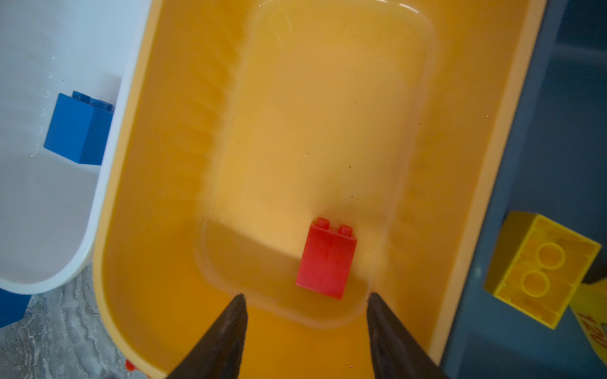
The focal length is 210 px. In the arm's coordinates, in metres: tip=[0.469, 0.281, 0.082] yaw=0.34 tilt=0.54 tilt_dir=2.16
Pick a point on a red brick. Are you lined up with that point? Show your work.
Red brick: at (326, 262)
Spot straight below the gripper: (312, 271)
Gap right in the image ≈ 0.010 m
Gap up in the image ≈ 0.006 m
Image right, in the arm's axes = (cos(yaw), sin(yaw)) = (cos(0.34), sin(0.34)) = (0.943, 0.333)
Image up, in the arm's axes = (-sin(yaw), cos(yaw)) = (-0.333, 0.943)
Move = gap right × image right + gap up × image up = 0.010 × (0.943, 0.333) + 0.006 × (-0.333, 0.943) = (0.007, 0.009) m
Goal = tip + move = (0.469, 0.281) + (0.007, 0.009) = (0.476, 0.290) m
Distance to move = √(0.007² + 0.009²) = 0.011 m
Lined up (within 0.02 m)? 0.011 < 0.02, so yes
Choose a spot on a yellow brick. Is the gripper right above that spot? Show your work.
Yellow brick: at (541, 268)
Spot straight below the gripper: (312, 271)
Gap right in the image ≈ 0.126 m
Gap up in the image ≈ 0.008 m
Image right, in the arm's axes = (cos(yaw), sin(yaw)) = (cos(0.34), sin(0.34)) = (0.943, 0.333)
Image up, in the arm's axes = (-sin(yaw), cos(yaw)) = (-0.333, 0.943)
Move = gap right × image right + gap up × image up = 0.126 × (0.943, 0.333) + 0.008 × (-0.333, 0.943) = (0.116, 0.050) m
Goal = tip + move = (0.469, 0.281) + (0.116, 0.050) = (0.585, 0.331) m
Distance to move = √(0.116² + 0.050²) = 0.126 m
Lined up (within 0.02 m)? 0.126 ≥ 0.02, so no
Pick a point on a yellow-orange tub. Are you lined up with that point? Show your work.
Yellow-orange tub: at (164, 196)
Spot straight below the gripper: (312, 271)
Gap right in the image ≈ -0.089 m
Gap up in the image ≈ 0.046 m
Image right, in the arm's axes = (cos(yaw), sin(yaw)) = (cos(0.34), sin(0.34)) = (0.943, 0.333)
Image up, in the arm's axes = (-sin(yaw), cos(yaw)) = (-0.333, 0.943)
Move = gap right × image right + gap up × image up = -0.089 × (0.943, 0.333) + 0.046 × (-0.333, 0.943) = (-0.099, 0.014) m
Goal = tip + move = (0.469, 0.281) + (-0.099, 0.014) = (0.370, 0.295) m
Distance to move = √((-0.099)² + 0.014²) = 0.100 m
Lined up (within 0.02 m)? 0.100 ≥ 0.02, so no
